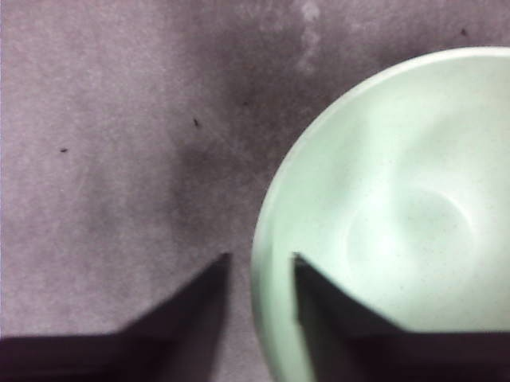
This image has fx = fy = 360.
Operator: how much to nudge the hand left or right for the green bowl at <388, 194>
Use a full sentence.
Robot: Centering the tool tip on the green bowl at <388, 194> calls for a sideways translation of 2.5 in right.
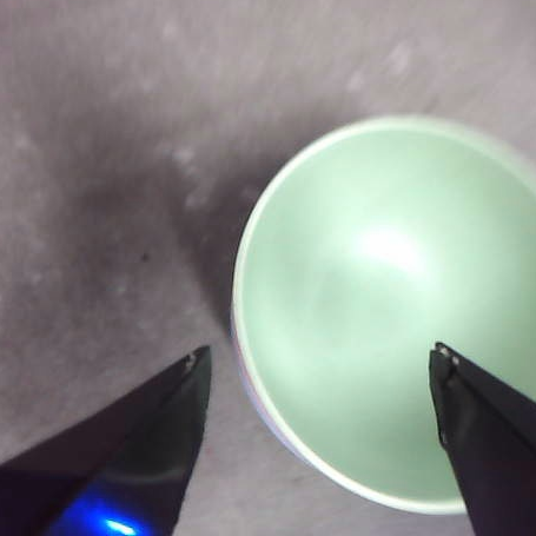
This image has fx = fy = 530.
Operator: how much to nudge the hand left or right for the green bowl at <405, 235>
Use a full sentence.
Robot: Centering the tool tip on the green bowl at <405, 235> calls for a sideways translation of 1.9 in right.
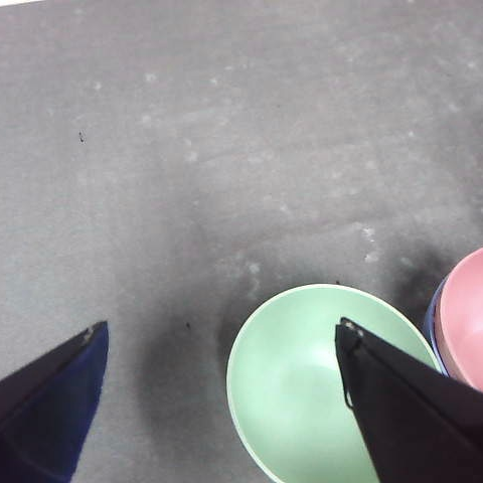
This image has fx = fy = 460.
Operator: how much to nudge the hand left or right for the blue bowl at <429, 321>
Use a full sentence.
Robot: Centering the tool tip on the blue bowl at <429, 321> calls for a sideways translation of 6.3 in right.
